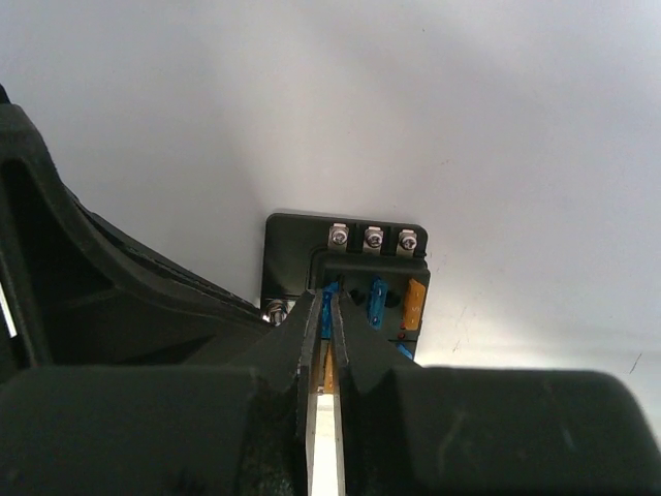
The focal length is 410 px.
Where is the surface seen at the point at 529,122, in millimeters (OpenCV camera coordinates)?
(85, -56, 176)

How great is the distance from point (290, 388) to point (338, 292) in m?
0.090

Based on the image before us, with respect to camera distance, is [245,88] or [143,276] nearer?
[143,276]

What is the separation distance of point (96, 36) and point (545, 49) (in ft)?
0.574

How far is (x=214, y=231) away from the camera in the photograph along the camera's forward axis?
171 mm

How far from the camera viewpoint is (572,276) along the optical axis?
0.203 m

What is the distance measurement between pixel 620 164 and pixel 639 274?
0.202 feet

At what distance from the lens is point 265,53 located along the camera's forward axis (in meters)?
0.153

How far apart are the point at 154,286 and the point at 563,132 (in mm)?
178

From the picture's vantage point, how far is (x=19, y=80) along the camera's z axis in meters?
0.145

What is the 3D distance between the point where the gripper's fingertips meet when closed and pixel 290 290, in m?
0.032

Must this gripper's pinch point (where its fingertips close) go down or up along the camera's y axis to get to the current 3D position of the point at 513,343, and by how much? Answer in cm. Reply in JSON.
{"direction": "down", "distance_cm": 3.0}

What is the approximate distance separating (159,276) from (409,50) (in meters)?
0.126

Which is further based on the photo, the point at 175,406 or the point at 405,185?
the point at 405,185

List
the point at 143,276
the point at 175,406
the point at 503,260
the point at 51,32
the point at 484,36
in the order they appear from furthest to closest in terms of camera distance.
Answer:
the point at 503,260 > the point at 484,36 > the point at 51,32 > the point at 143,276 > the point at 175,406

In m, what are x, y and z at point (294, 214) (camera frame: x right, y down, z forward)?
(-0.016, -0.015, 0.173)

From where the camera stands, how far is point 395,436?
1.49 inches

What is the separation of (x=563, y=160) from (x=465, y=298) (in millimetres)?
77

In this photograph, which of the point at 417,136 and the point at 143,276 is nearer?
the point at 143,276

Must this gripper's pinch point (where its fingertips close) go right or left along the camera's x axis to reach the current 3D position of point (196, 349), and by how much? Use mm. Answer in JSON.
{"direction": "left", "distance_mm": 37}

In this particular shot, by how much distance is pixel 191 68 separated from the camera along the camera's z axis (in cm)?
15.1

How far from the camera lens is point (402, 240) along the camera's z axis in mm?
176

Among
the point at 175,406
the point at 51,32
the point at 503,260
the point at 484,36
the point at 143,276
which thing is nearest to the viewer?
the point at 175,406

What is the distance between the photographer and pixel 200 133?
158 mm

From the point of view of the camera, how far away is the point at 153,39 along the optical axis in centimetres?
14.6

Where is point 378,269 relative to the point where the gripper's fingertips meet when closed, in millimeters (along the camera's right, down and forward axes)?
(24, -10, 19)

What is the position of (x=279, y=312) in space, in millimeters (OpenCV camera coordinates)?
(-24, 27, 177)
